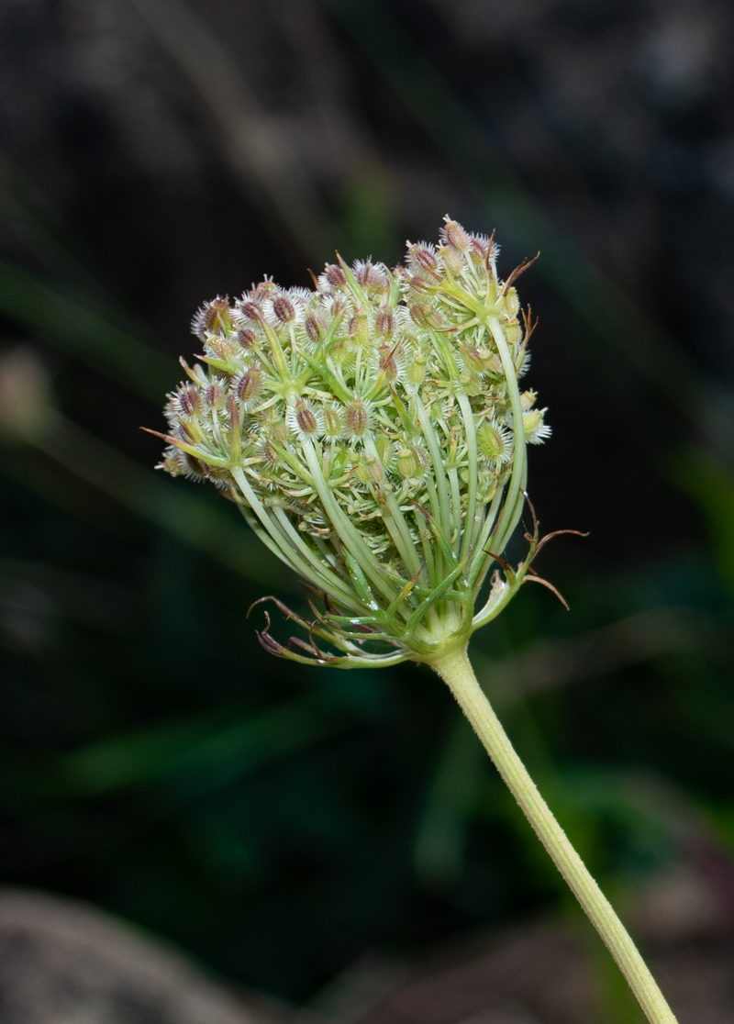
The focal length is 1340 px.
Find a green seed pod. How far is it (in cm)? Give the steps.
Position in the image: (371, 439)
Edges: (343, 263), (401, 660)
Size in the image = sqrt((401 - 343)^2 + (660 - 263)^2) = 401 px
Physical size: about 4.0 cm
Depth = focal length * physical size / size in the image = 1340 * 4.0 / 401 = 13.4 cm
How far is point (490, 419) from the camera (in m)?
0.14
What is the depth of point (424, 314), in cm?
13.4
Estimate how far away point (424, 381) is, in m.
0.13
